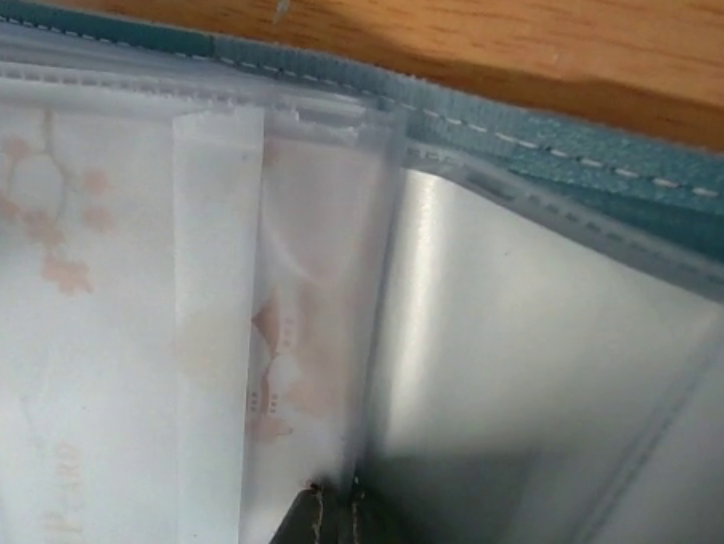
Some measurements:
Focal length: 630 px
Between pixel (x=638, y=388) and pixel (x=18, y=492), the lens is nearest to pixel (x=638, y=388).
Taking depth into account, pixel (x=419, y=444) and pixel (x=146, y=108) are 2 in apart.
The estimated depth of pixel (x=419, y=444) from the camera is 3 in.
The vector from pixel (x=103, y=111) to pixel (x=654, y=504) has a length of 3 in.
